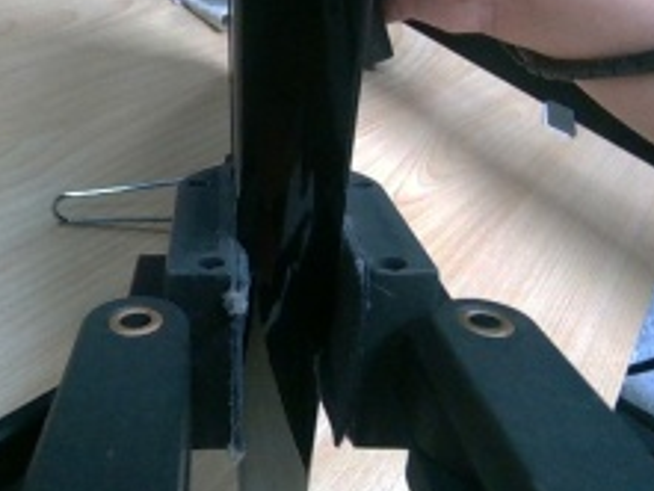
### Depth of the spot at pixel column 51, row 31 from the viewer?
34 cm

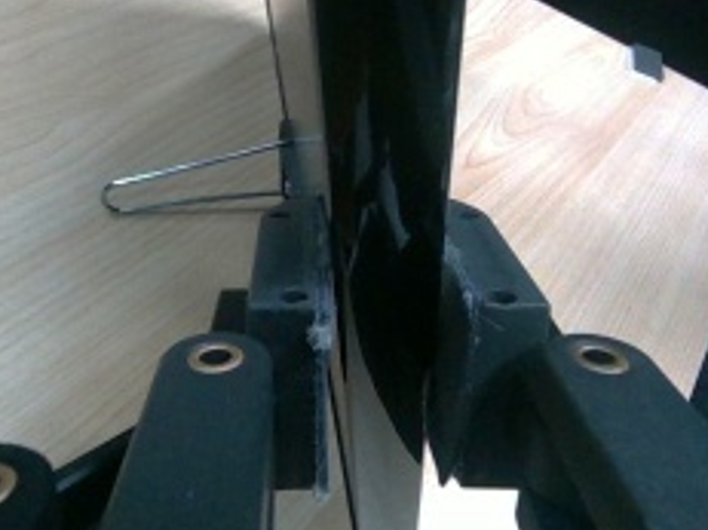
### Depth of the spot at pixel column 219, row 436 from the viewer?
6 cm

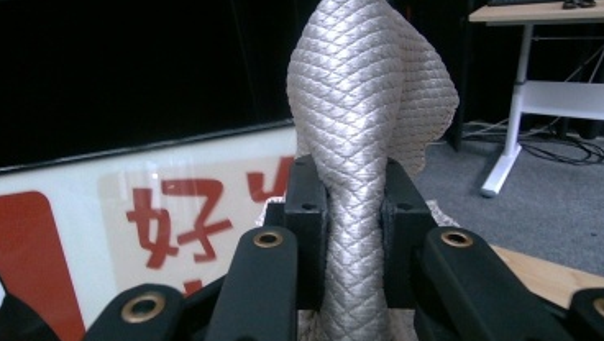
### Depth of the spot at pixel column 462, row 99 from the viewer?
151 cm

